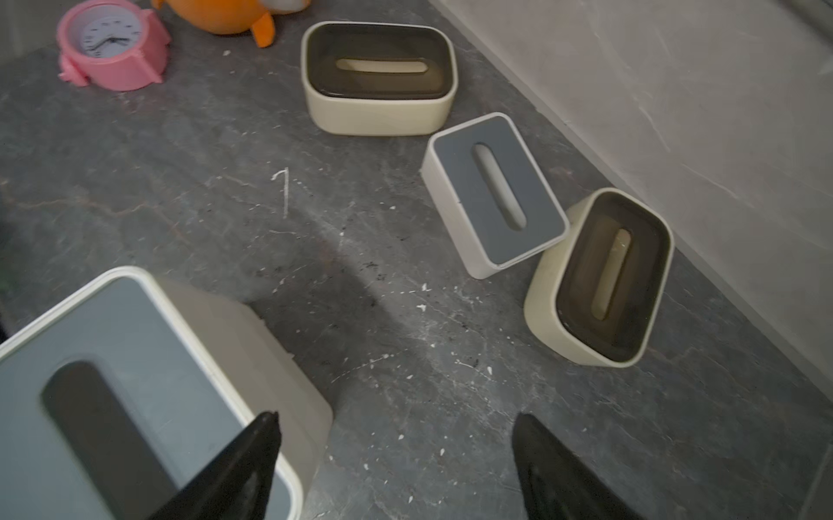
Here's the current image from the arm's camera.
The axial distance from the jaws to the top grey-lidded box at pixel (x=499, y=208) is 11.7 inches.
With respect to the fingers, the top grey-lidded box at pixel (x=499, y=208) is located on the right.
